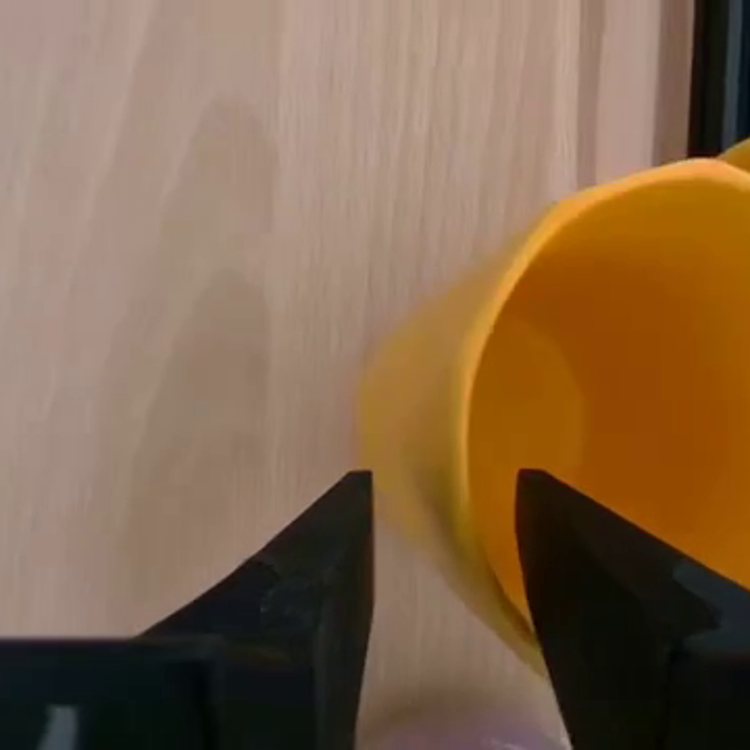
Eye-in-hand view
Question: For the fingers to point straight at the orange ceramic mug at 665,357, how much horizontal and vertical travel is needed, in m? No need to be exact. Answer in JSON. Use signs: + is left and down.
Answer: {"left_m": -0.05, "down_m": -0.01}

Question: Given the gripper's current pointing direction, how far ahead of the fingertips is the orange ceramic mug at 665,357, in m? No need to be exact. Answer in JSON.
Answer: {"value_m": 0.05}

